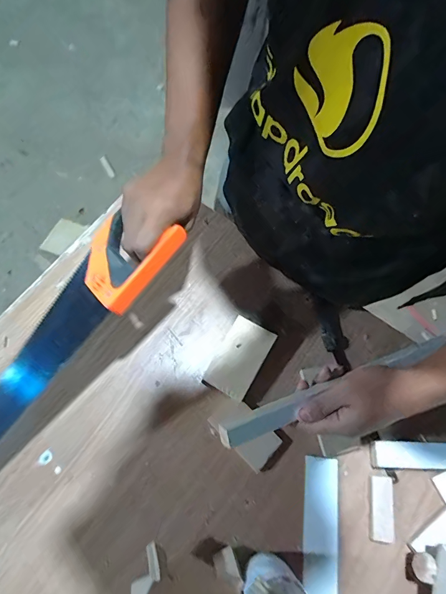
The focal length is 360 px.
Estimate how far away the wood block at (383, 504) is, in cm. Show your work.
Endpoints: (380, 473), (382, 544)
Real span ≈ 9.5 cm
Span in pixels = √((382 - 380)² + (544 - 473)²) = 71 px
Depth = focal length · real span / span in pixels = 360 · 9.5 / 71 = 48.2 cm
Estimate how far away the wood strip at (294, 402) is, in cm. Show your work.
Endpoints: (221, 439), (445, 341)
Real span ≈ 27.9 cm
Span in pixels = √((445 - 221)² + (439 - 341)²) = 244 px
Depth = focal length · real span / span in pixels = 360 · 27.9 / 244 = 41.2 cm
